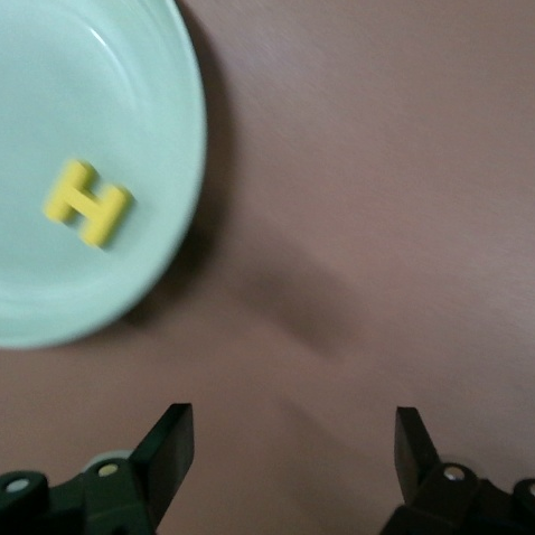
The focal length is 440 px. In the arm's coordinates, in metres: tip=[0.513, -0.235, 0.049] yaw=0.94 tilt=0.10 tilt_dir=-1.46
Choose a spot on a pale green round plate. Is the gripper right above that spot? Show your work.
Pale green round plate: at (83, 78)
Going straight down, the gripper lands at: (309, 377)
Error right in the image: about -0.100 m
Error up in the image: about 0.145 m
Image right, in the arm's axes = (cos(yaw), sin(yaw)) = (cos(0.94), sin(0.94)) = (0.590, 0.808)
Image up, in the arm's axes = (-sin(yaw), cos(yaw)) = (-0.808, 0.590)
Move = error right * image right + error up * image up = -0.100 * (0.590, 0.808) + 0.145 * (-0.808, 0.590) = (-0.176, 0.005) m
Target = tip + move = (0.513, -0.235) + (-0.176, 0.005) = (0.337, -0.230) m
Length of the move = sqrt((-0.176)^2 + 0.005^2) = 0.176 m
Lined up (within 0.02 m)? 0.176 >= 0.02, so no
